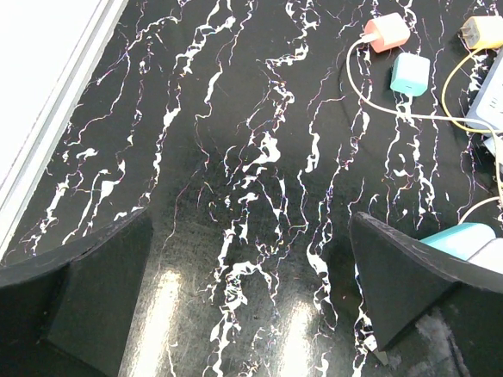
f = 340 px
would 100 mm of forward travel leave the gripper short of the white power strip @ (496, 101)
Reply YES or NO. YES
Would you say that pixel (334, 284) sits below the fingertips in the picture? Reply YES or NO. YES
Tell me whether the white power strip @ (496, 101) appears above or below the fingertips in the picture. above
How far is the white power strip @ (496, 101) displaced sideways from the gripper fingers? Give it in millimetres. right: 300 mm
